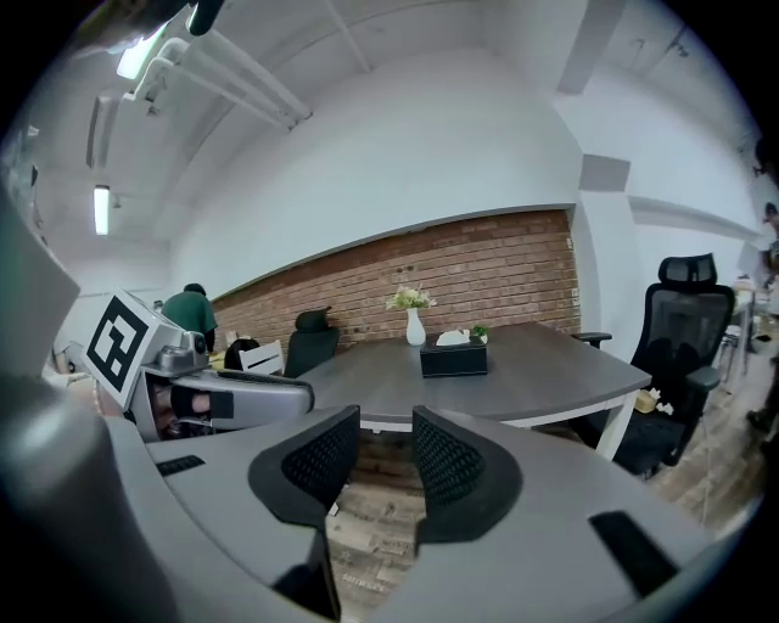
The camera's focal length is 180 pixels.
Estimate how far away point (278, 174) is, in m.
1.20
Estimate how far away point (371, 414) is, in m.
0.43
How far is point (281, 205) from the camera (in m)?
1.22
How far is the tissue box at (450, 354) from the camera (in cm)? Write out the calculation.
True size: about 20.2 cm
Edges: (420, 356), (486, 353)
Size in the image = sqrt((486 - 420)^2 + (356 - 353)^2) = 66 px
Distance = focal length * true size / size in the image = 180 * 20.2 / 66 = 55.1 cm
